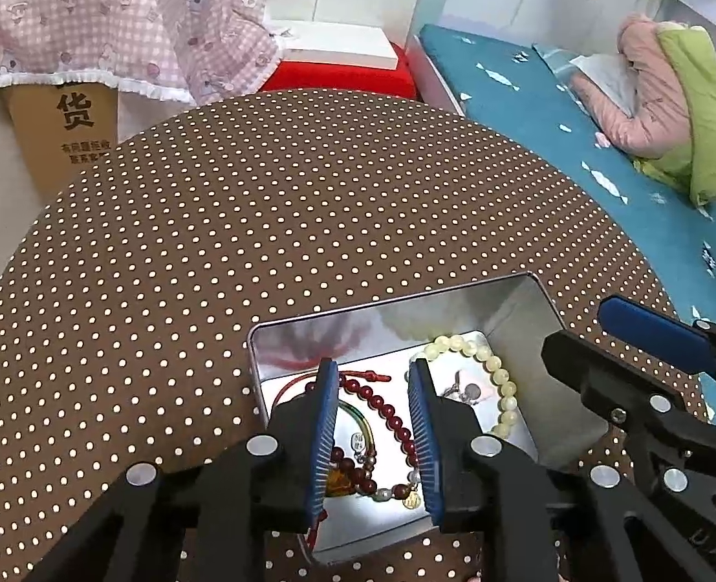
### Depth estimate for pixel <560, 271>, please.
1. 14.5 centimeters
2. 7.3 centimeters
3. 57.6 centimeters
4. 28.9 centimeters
4.

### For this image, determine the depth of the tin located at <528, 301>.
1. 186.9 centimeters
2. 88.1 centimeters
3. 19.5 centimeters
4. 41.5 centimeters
3.

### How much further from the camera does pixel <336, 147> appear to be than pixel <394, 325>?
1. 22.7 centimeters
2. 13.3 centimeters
2.

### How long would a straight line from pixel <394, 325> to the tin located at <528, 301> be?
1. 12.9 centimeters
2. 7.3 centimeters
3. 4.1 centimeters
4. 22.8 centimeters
2.

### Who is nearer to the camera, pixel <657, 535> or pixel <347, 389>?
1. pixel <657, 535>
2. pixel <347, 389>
1.

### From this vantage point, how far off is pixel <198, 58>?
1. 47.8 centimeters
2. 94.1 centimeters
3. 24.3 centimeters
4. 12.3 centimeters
2.

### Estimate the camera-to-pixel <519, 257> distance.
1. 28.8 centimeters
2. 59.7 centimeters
1.

